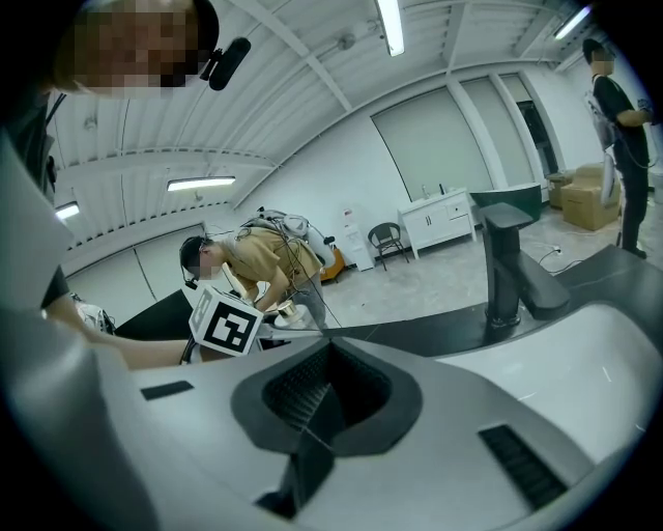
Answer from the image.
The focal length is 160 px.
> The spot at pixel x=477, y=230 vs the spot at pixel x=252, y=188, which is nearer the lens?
the spot at pixel x=477, y=230
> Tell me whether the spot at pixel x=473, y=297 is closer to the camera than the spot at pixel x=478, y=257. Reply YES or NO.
YES
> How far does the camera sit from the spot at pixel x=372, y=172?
7.9 ft
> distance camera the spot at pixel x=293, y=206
10.3 ft
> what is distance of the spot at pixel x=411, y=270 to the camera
6.6 ft
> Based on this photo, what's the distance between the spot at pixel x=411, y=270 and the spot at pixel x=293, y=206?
8.4 ft
